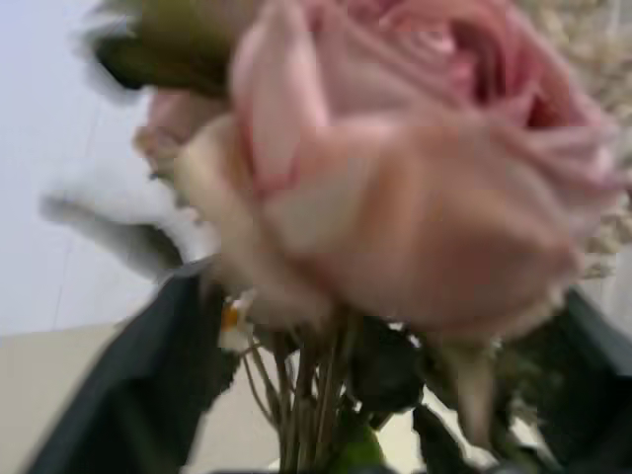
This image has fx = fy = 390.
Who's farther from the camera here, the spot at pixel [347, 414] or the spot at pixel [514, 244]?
the spot at pixel [347, 414]
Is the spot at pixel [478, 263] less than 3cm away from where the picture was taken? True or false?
false
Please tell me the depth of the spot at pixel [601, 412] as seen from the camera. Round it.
6cm
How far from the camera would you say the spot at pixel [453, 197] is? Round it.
6cm
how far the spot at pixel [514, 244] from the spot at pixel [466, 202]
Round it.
1cm
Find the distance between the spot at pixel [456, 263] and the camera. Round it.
6cm
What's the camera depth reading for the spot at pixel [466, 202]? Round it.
6cm
